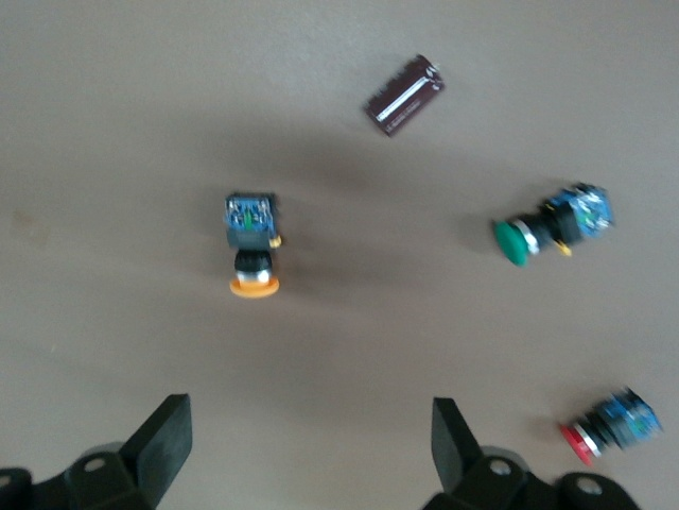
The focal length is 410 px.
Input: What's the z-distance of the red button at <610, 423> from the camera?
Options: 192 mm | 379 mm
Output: 379 mm
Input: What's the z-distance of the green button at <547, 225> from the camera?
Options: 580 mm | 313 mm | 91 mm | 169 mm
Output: 313 mm
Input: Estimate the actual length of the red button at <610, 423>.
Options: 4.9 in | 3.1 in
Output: 3.1 in
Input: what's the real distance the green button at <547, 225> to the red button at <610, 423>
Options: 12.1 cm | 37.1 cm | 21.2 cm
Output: 21.2 cm
